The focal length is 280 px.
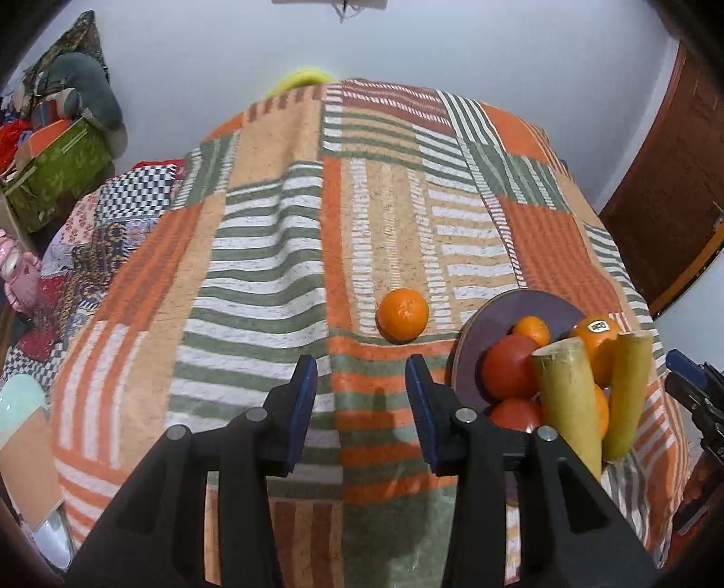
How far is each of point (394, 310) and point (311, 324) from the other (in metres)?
0.058

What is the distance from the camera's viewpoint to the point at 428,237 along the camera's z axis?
25.8 centimetres

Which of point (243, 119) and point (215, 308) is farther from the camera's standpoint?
point (243, 119)

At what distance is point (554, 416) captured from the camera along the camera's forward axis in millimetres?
118

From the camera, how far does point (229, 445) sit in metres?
0.062

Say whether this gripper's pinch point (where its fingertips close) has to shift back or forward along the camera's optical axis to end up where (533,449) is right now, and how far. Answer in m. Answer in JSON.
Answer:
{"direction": "back", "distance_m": 0.073}

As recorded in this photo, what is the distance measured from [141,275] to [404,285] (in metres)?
0.244

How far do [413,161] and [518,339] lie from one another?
0.232 metres

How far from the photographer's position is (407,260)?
24.0 centimetres

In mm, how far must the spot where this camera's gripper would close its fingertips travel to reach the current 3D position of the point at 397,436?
71

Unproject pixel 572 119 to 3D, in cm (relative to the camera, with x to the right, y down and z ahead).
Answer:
(115.7, -95.8, 97.7)

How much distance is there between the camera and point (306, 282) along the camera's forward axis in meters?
0.198

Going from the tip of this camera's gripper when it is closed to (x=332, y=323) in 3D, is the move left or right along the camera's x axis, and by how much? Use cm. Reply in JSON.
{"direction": "left", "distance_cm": 2.0}

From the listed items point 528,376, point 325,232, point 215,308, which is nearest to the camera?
point 528,376

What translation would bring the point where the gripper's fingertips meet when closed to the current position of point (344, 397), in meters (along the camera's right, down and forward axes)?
(-0.011, 0.029, 0.031)

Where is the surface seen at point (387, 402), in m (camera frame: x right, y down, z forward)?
(0.016, 0.073, 0.174)

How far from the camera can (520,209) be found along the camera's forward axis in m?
0.315

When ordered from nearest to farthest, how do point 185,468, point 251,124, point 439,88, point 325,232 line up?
point 185,468 < point 325,232 < point 251,124 < point 439,88

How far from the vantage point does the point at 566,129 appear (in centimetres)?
104.0

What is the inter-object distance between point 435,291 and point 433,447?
17.4cm

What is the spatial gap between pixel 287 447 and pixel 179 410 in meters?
0.122

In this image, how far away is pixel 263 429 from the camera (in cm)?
7.2

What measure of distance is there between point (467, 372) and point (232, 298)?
7.43 inches

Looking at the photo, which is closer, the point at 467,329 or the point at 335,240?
the point at 467,329

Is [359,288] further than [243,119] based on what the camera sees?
No

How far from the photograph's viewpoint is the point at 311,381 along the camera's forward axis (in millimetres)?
104

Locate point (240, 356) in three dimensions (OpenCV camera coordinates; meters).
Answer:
(-0.087, 0.045, 0.180)
